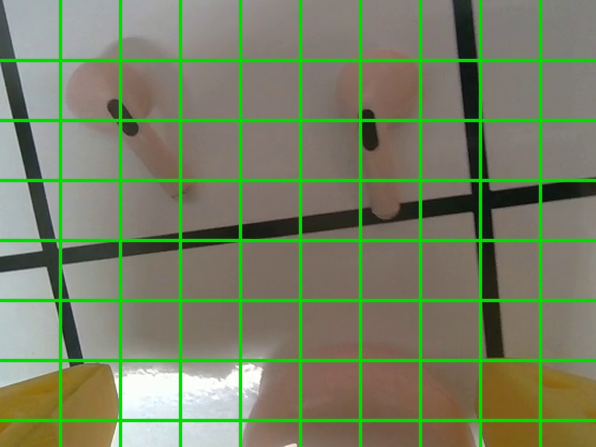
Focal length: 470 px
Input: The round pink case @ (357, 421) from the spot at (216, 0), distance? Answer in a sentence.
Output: It's about 9.9 centimetres.
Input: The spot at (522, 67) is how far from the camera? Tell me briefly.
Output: Around 9.5 centimetres.
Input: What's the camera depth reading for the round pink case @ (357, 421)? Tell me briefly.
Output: 10.9 centimetres from the camera.
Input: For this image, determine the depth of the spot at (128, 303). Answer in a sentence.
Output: It's roughly 11.1 centimetres from the lens.
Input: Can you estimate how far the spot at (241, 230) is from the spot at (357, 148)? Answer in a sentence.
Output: The distance is about 3.1 centimetres.
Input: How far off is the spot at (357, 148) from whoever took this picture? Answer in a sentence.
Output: It's about 10.0 centimetres away.
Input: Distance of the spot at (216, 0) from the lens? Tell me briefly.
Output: Around 9.6 centimetres.
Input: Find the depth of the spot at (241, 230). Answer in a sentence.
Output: It's roughly 10.5 centimetres from the lens.
